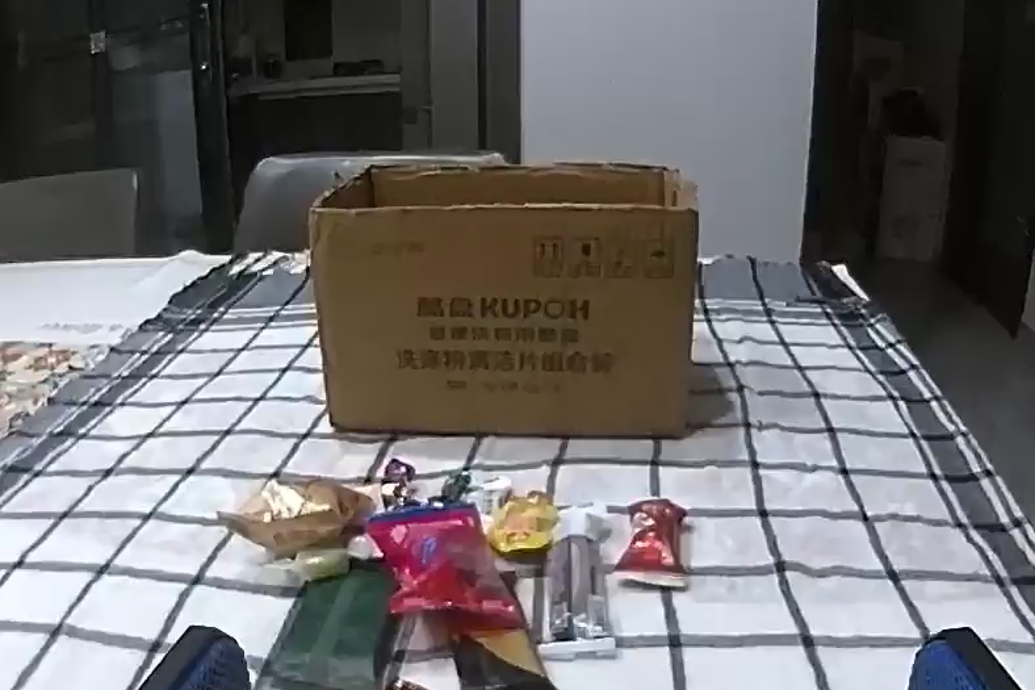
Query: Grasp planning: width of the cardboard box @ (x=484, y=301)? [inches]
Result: 9.0
